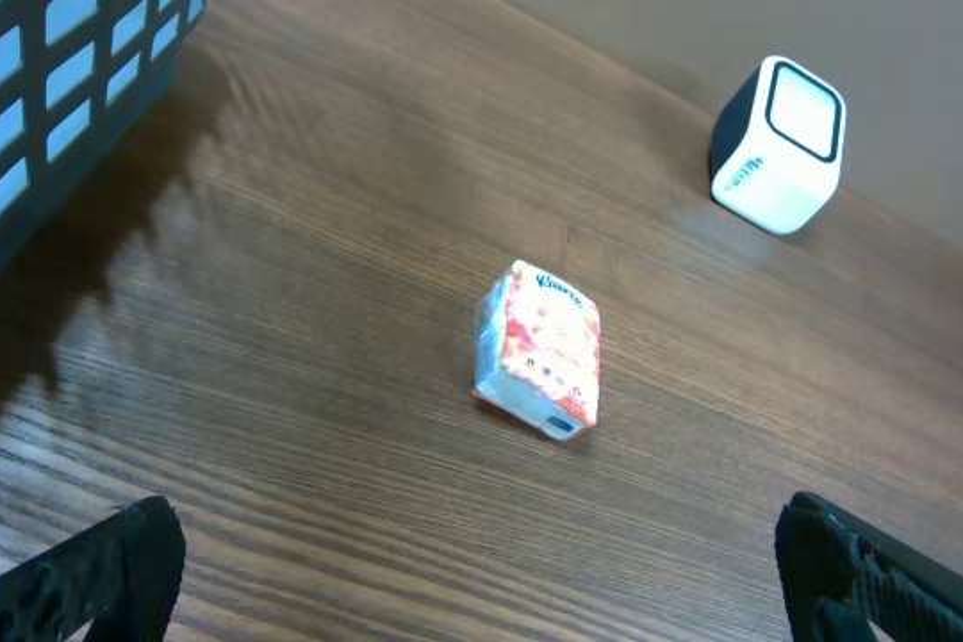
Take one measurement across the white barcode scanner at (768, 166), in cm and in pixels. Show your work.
True size ≈ 13.6 cm
Edges: (740, 215), (819, 79)
Size in pixels = √((819 − 740)² + (215 − 79)²) = 157 px
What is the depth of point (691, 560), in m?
0.26
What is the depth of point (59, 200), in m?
0.23
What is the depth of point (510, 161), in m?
0.39
